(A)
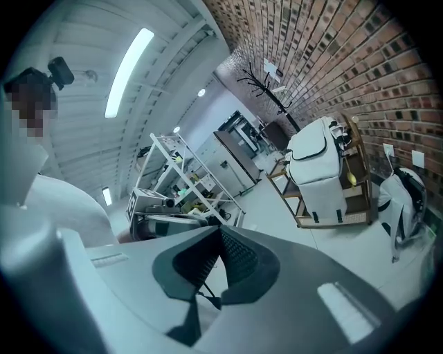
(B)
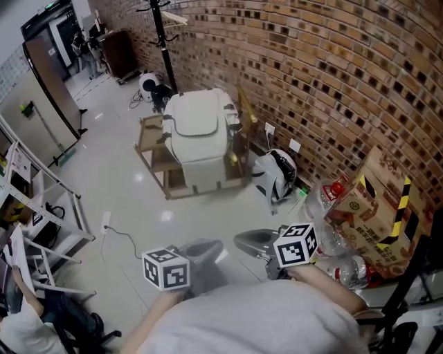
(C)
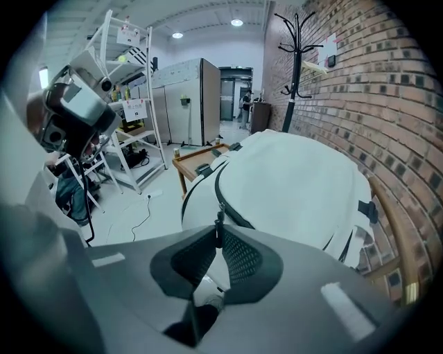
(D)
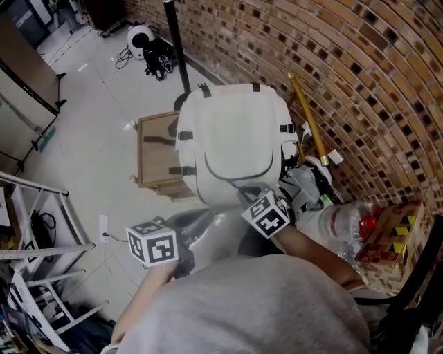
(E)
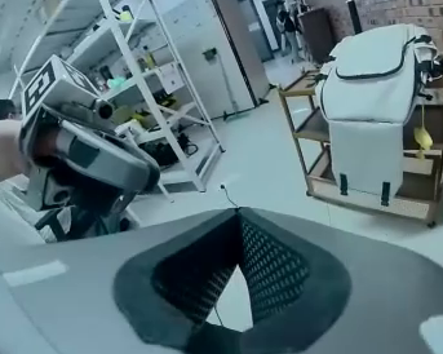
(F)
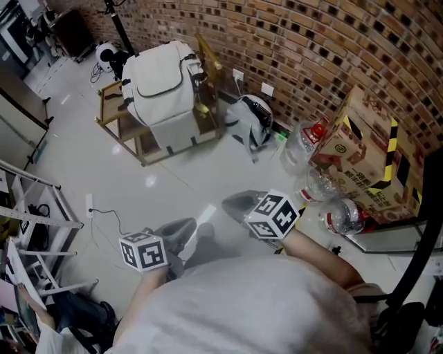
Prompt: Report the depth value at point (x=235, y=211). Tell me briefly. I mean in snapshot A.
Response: It's roughly 1.84 m from the lens.

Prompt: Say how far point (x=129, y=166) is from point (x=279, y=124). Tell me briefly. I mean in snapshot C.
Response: I'd say 2.55 m.

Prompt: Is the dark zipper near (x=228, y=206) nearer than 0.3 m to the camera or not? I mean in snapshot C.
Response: yes

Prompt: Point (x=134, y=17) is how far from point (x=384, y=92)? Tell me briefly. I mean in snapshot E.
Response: Roughly 1.63 m.

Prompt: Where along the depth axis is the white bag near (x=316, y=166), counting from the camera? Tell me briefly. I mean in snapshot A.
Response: 0.42 m, roughly.

